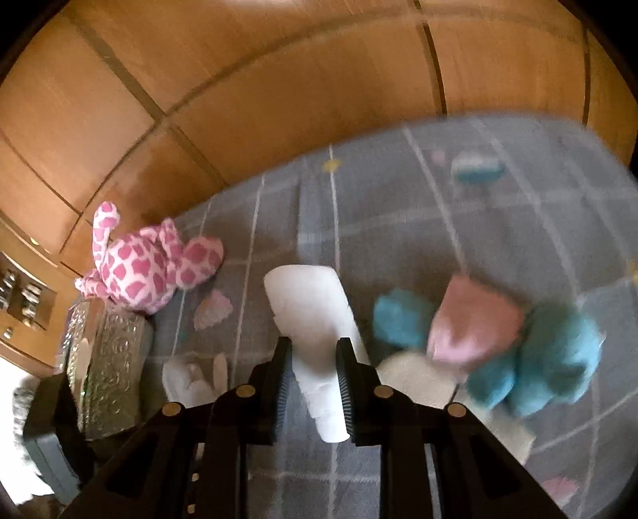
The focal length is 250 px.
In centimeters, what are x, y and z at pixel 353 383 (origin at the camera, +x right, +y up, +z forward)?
(1.5, -3.9, 8.6)

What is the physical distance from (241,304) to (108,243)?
0.731 feet

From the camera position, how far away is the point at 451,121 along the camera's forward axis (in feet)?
0.802

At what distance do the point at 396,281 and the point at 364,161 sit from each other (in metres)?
0.159

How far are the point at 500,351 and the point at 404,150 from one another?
0.242m

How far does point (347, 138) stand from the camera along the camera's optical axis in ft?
1.054

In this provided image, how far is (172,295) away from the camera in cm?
28.3

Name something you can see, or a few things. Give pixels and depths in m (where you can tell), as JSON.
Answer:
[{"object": "blue-and-pink plush", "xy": [499, 347], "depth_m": 0.097}, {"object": "embossed silvery box", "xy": [108, 359]}, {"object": "pink-and-white plush", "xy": [148, 272], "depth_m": 0.224}, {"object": "white soft block", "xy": [311, 304]}]

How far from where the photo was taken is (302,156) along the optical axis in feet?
1.041

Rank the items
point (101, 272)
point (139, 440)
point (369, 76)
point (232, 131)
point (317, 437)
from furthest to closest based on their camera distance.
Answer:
point (232, 131), point (369, 76), point (101, 272), point (317, 437), point (139, 440)

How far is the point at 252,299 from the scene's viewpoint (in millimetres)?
232

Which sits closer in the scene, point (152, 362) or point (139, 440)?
point (139, 440)

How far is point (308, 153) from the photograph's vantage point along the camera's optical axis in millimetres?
317

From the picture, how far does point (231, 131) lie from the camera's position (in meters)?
0.304

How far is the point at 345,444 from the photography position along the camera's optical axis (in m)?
0.140

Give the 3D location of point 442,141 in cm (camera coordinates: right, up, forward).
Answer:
(15.6, 16.6, 23.3)

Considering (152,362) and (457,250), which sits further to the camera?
(152,362)

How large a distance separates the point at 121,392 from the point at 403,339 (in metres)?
0.288
